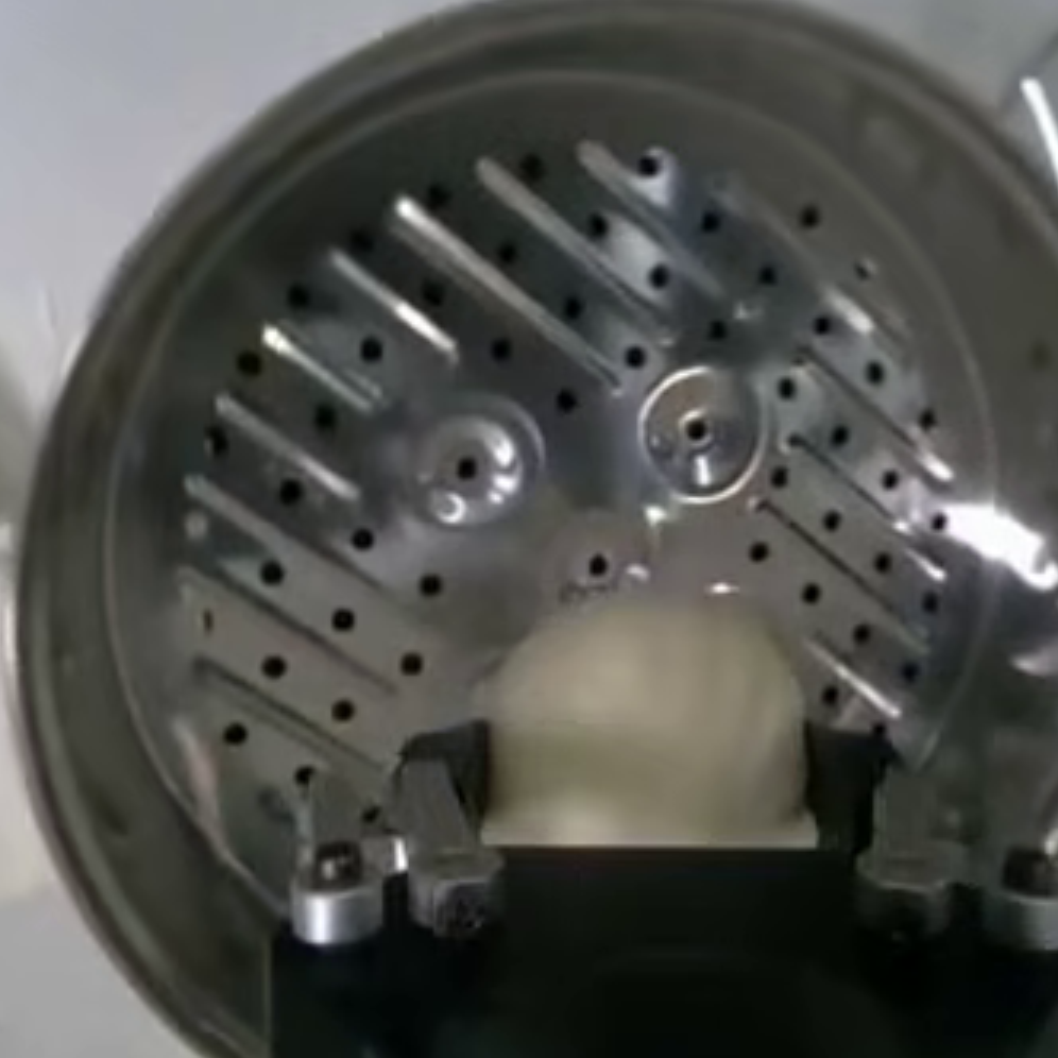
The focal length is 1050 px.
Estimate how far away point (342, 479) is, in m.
0.29
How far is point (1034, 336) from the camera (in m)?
0.31
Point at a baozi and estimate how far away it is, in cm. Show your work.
Pixel: (642, 724)
Endpoints: (489, 718), (804, 718)
Span in pixels = 804 − 489 = 315 px
Real span ≈ 6.9 cm
Distance = focal length × real span ÷ span in pixels = 1050 × 6.9 ÷ 315 = 23.0 cm
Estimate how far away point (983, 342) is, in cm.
32.6
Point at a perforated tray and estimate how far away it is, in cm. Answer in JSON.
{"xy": [527, 454], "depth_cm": 30.3}
